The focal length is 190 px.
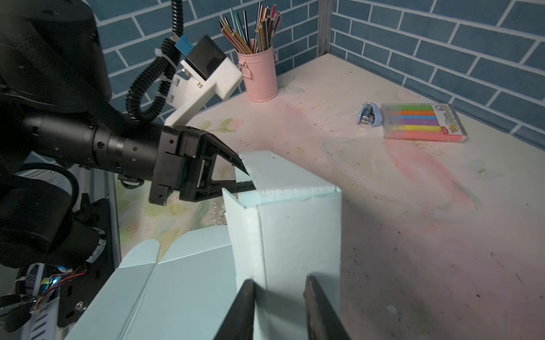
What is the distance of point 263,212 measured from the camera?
81mm

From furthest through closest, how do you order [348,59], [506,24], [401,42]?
[348,59], [401,42], [506,24]

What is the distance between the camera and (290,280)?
8.9 cm

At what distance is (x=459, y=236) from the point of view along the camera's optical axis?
28.0 cm

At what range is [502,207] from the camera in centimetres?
29.8

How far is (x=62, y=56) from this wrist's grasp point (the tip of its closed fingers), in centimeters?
18.9

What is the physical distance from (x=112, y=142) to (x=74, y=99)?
0.04 metres

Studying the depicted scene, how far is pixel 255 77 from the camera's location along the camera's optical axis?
49.0cm

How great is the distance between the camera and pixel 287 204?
0.08 meters

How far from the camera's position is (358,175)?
1.186 feet

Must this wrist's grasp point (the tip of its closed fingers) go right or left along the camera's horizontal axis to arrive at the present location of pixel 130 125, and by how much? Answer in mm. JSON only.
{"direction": "left", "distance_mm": 133}

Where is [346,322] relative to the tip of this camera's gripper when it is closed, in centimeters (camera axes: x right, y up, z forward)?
(8.7, -11.8, 14.4)

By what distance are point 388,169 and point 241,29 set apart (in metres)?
0.46

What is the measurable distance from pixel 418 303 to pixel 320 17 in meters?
0.76

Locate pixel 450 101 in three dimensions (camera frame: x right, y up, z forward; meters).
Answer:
(0.418, 0.175, 0.464)

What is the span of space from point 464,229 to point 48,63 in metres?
0.47

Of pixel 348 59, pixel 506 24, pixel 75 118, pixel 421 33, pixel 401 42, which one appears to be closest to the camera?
pixel 75 118

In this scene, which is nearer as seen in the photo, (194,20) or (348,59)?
(194,20)

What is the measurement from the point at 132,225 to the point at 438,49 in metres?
0.73

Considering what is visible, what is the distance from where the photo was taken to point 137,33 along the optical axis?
42.8cm

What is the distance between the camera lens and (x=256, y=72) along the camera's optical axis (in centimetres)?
48.2

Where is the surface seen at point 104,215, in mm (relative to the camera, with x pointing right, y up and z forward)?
(-331, -67, 367)

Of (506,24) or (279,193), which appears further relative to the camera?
(506,24)

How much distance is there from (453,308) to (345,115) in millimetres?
375

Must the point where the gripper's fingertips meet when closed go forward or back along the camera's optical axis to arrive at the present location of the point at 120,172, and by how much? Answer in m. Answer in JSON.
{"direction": "forward", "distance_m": 0.091}

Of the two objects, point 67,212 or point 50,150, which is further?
point 67,212

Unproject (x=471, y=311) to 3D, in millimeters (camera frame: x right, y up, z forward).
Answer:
(235, -151, 231)
